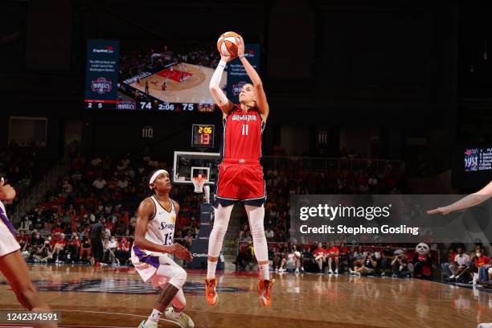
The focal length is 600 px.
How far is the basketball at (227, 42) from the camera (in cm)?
667.6
